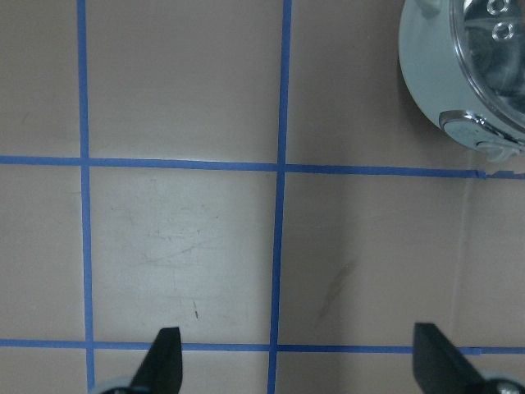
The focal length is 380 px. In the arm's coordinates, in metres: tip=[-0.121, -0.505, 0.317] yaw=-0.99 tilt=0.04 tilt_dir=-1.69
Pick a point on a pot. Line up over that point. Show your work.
Pot: at (426, 90)
Going straight down, the gripper lands at: (267, 211)
Gap right in the image ≈ 0.167 m
Gap up in the image ≈ 0.137 m
Image right, in the arm's axes = (cos(yaw), sin(yaw)) = (cos(-0.99), sin(-0.99)) = (0.549, -0.836)
Image up, in the arm's axes = (-sin(yaw), cos(yaw)) = (0.836, 0.549)
Move = gap right × image right + gap up × image up = 0.167 × (0.549, -0.836) + 0.137 × (0.836, 0.549) = (0.206, -0.064) m
New position = tip + move = (-0.121, -0.505) + (0.206, -0.064) = (0.085, -0.569) m
Length of the move = √(0.206² + (-0.064)²) = 0.216 m
Lined up before moving (within 0.02 m)? 0.216 ≥ 0.02, so no
